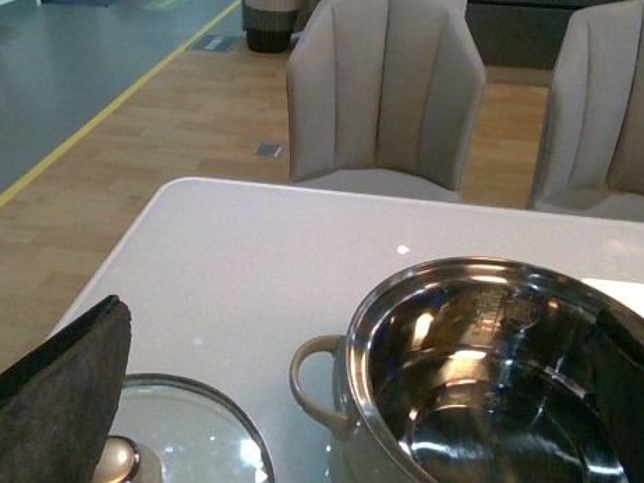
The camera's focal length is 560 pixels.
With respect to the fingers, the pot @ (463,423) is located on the right.
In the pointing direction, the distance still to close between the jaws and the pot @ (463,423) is 22.0 centimeters.
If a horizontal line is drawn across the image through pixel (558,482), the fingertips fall above it.
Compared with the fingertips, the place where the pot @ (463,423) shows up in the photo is lower.
